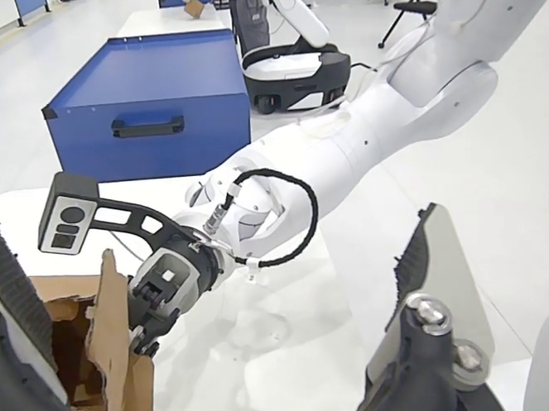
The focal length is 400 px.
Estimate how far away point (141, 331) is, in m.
0.269
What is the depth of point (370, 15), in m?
4.653
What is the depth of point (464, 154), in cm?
207.6
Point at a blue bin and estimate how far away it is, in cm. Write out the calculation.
Location: (156, 107)
Endpoints: (44, 116), (247, 98)
Apparent size = sqrt((247 - 44)^2 + (116 - 98)^2) = 204 px
Actual size: about 40.0 cm
Distance from the camera = focal length * actual size / apparent size = 400 * 40.0 / 204 = 78.4 cm
